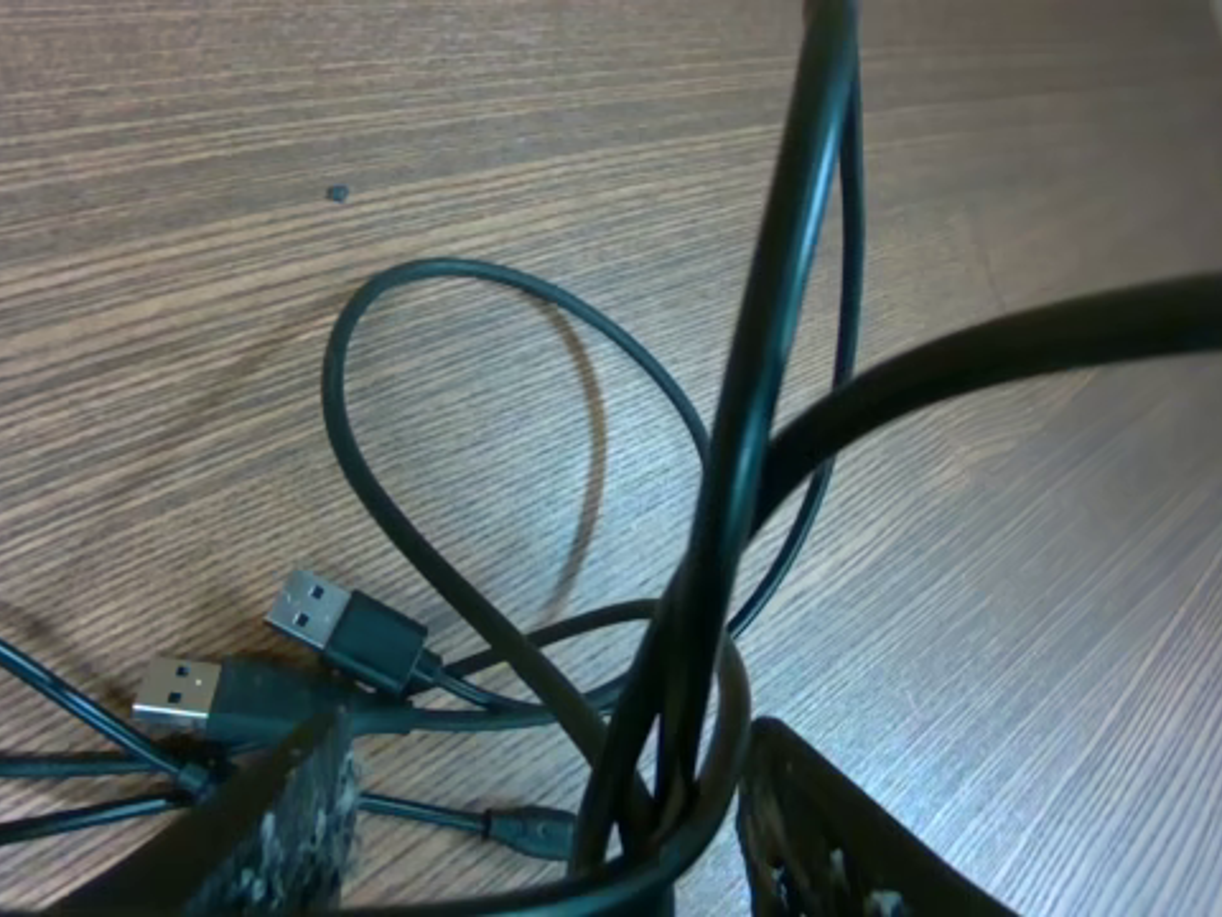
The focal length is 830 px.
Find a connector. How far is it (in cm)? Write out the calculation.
Position in the image: (362, 635)
Edges: (281, 593), (431, 674)
Apparent size = √((431 − 281)² + (674 − 593)²) = 170 px
Real size ≈ 3.5 cm
Distance from the camera = focal length × real size / apparent size = 830 × 3.5 / 170 = 17.1 cm
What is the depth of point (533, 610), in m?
0.200
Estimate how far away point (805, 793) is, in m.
0.073
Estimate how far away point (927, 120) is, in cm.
35.4
